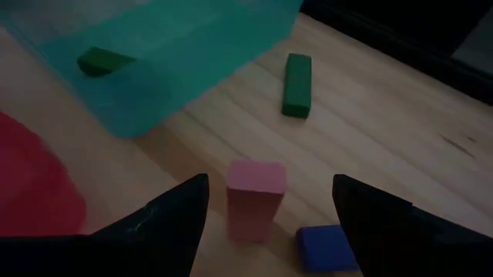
**Question:** Distance from the end of the fingers to the pink block at (256, 198), please.
**Answer:** 0.4 inches

